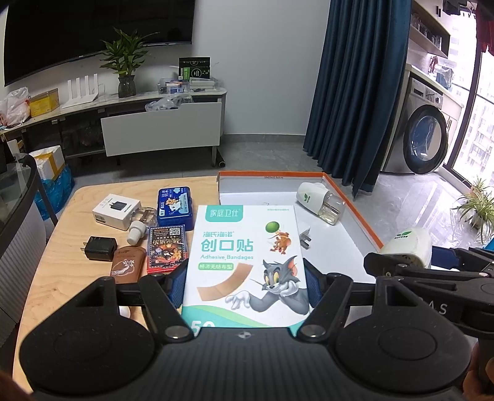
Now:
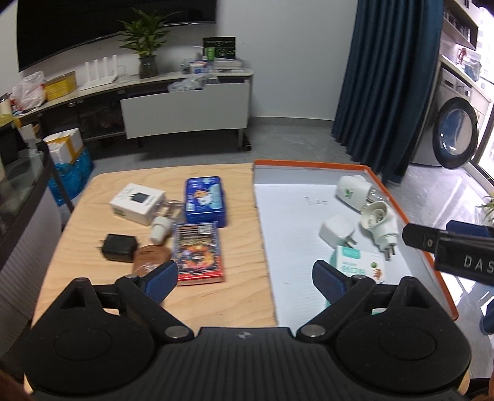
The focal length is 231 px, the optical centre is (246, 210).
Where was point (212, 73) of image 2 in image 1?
[187, 93]
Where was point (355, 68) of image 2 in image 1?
[324, 83]
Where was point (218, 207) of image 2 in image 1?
[186, 212]
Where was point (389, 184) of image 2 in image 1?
[360, 193]
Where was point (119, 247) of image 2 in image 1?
[100, 247]
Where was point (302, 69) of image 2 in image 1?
[274, 86]
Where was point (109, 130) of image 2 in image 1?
[89, 148]
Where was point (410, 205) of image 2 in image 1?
[383, 213]
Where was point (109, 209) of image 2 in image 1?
[91, 217]
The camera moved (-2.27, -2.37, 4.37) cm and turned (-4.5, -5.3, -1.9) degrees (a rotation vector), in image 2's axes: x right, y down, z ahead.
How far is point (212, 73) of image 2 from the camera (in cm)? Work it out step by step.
In image 1: (187, 93)
Lens distortion: too large to triangulate
Depth by eye ≈ 96.8 cm
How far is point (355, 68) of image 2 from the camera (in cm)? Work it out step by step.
In image 1: (324, 83)
Lens distortion: too large to triangulate
Depth by eye ≈ 112.4 cm
